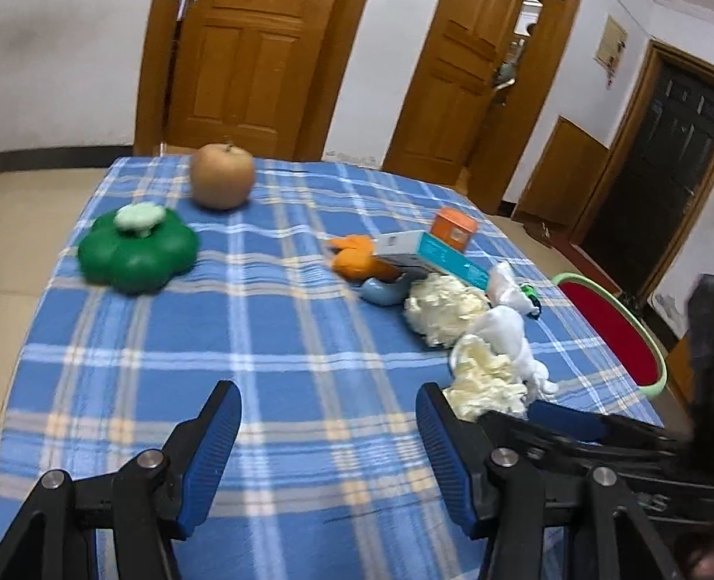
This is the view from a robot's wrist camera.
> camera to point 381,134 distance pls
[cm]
I'd say 181.5cm.
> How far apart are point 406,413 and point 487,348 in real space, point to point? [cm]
Around 6.2cm.
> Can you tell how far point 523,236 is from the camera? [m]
Maybe 2.303m.
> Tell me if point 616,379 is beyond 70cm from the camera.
no
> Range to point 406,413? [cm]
Looks like 20.7cm.
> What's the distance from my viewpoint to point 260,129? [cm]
Roughly 181.8cm from the viewpoint.
